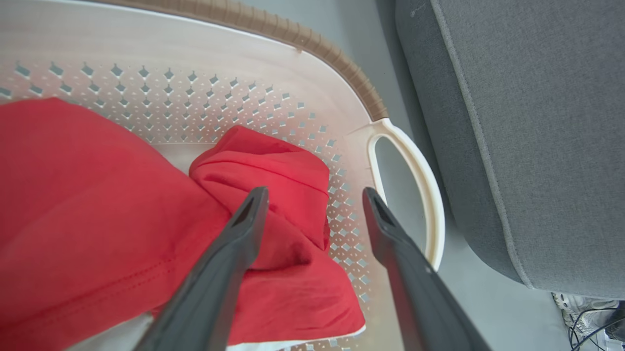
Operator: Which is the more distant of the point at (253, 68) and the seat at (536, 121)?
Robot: seat at (536, 121)
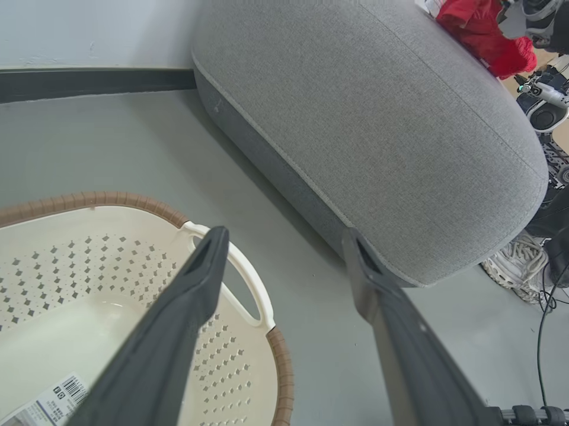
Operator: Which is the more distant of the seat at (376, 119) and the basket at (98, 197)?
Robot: seat
